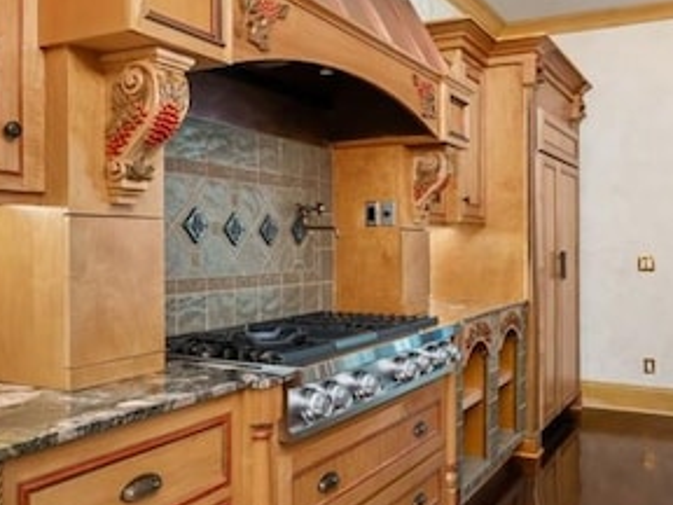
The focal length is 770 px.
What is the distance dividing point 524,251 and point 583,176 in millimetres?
1679

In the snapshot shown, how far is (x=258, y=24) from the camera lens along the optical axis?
2.07 m

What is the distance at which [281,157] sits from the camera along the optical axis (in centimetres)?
309

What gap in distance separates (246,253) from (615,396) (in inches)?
149

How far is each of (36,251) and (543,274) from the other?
344 cm

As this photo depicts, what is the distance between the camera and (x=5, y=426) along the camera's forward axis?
4.59 ft

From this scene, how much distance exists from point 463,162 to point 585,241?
1.89 m

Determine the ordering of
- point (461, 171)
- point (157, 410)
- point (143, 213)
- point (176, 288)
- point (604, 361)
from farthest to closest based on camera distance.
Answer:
point (604, 361) → point (461, 171) → point (176, 288) → point (143, 213) → point (157, 410)

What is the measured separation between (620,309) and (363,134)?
3179 millimetres

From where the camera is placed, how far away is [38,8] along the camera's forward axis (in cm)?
181

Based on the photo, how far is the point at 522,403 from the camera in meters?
4.25

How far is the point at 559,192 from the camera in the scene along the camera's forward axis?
16.6 ft

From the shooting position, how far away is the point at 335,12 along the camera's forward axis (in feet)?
7.95

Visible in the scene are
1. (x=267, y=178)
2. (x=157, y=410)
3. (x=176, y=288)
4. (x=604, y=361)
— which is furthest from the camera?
(x=604, y=361)

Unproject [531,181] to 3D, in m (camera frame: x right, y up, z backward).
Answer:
(1.14, 0.40, -4.48)

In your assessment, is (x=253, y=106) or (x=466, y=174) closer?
(x=253, y=106)

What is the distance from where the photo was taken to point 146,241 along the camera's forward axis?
196 centimetres

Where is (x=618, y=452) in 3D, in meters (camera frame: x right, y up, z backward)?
(1.67, -1.19, -4.40)

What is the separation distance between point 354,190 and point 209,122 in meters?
0.88

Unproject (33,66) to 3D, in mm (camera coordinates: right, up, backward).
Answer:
(-676, 409, -1788)

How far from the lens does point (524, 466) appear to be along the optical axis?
163 inches

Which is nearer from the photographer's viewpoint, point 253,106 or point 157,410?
point 157,410

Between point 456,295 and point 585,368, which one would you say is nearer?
point 456,295
